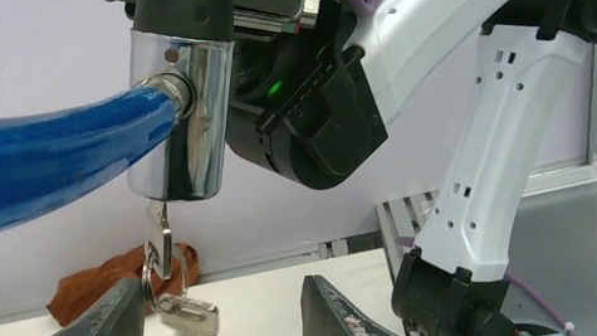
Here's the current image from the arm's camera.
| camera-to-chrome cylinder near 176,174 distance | 5 in |
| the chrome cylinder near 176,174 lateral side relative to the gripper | Left |
